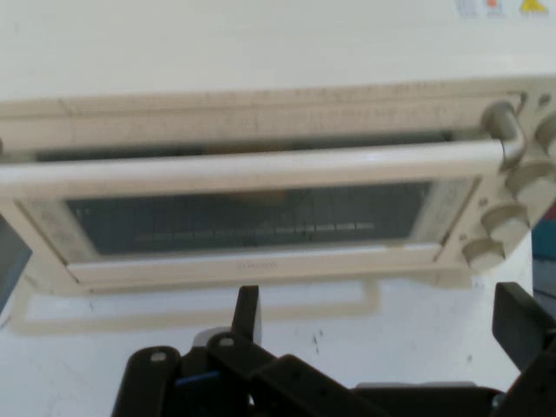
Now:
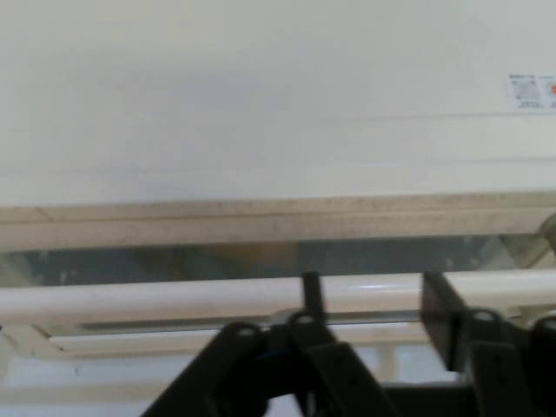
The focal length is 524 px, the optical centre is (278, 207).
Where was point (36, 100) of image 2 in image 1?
[56, 24]
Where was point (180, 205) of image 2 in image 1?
[175, 97]
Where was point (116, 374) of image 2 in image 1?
[127, 308]
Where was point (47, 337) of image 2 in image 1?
[65, 264]
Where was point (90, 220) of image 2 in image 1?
[102, 114]
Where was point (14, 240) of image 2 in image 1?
[39, 136]
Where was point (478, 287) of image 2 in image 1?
[421, 154]
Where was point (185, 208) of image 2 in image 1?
[179, 100]
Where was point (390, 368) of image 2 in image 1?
[375, 298]
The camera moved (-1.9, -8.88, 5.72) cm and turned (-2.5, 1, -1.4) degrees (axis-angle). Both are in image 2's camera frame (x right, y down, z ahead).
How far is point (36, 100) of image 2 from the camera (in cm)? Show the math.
Match in image 1: (56, 24)
Lens distortion: small
With the camera's turn undone = (56, 24) rotated by (2.5, -1, 1.4) degrees = (46, -9)
Parallax in y = -9 - 100 = -109 px
Pixels from centre = -9 - 207 = -216 px
Depth = (focal length × move down - pixels from centre × move ahead) / parallax = (524 × (-8.88) - (-216) × 5.72) / (-109) = (-4653.12 - (-1235.52)) / (-109) = -3417.6 / (-109) = 31.4 cm
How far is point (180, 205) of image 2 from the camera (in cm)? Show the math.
Match in image 1: (175, 97)
Lens distortion: small
With the camera's turn undone = (175, 97) rotated by (2.5, -1, 1.4) degrees = (167, 70)
Parallax in y = 70 - 205 = -135 px
Pixels from centre = 70 - 207 = -137 px
Depth = (focal length × move down - pixels from centre × move ahead) / parallax = (524 × (-8.88) - (-137) × 5.72) / (-135) = (-4653.12 - (-783.64)) / (-135) = -3869.48 / (-135) = 28.7 cm
